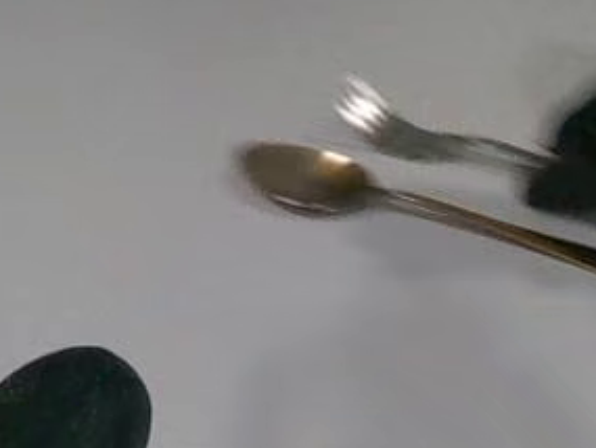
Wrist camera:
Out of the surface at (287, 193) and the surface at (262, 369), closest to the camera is the surface at (262, 369).
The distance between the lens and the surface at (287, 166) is 0.353 meters.
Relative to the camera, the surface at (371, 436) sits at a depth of 0.245 meters.
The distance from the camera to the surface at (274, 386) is 0.265 meters.
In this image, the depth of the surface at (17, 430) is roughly 0.075 meters.
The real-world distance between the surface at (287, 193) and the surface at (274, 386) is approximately 0.103 meters.
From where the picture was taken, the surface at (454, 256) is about 0.310 meters away.
